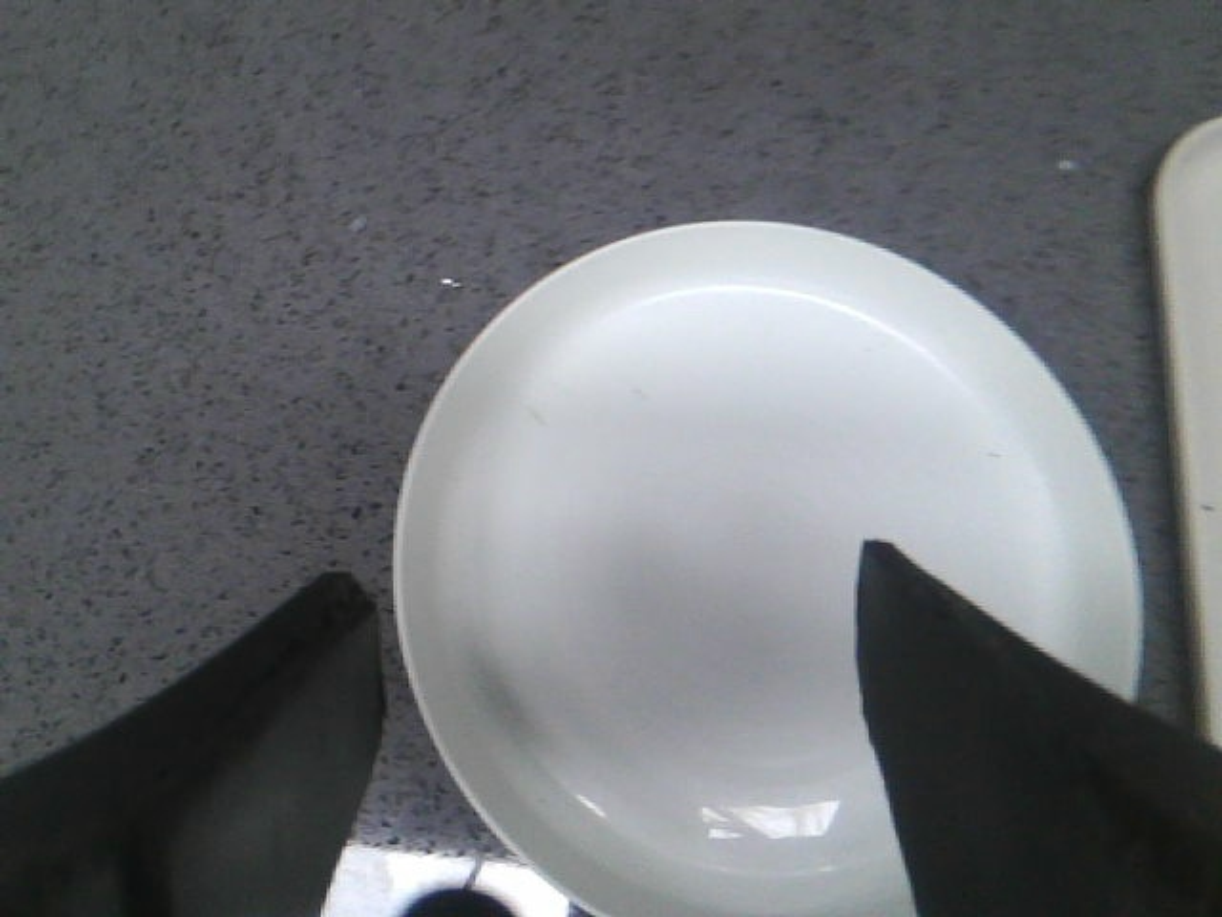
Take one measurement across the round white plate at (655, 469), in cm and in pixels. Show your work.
Actual size ≈ 18.1 cm
Opposite edges: (493, 825), (997, 321)
Size in pixels = √((997 − 493)² + (825 − 321)²) = 713 px
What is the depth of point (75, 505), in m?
0.263
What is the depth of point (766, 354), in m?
0.271
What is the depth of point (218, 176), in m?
0.293
